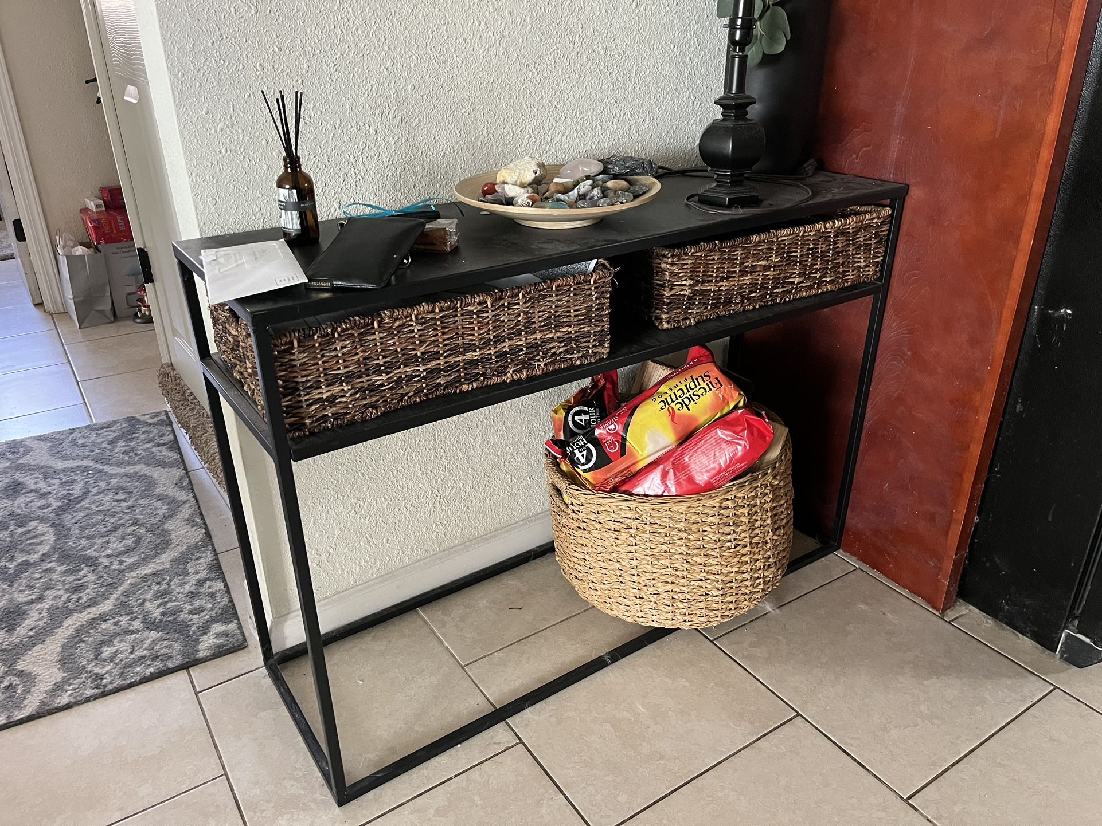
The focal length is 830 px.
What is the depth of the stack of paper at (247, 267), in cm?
108.5
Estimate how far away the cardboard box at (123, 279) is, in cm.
350.4
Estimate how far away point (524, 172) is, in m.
1.401
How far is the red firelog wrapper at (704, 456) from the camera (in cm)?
152.5
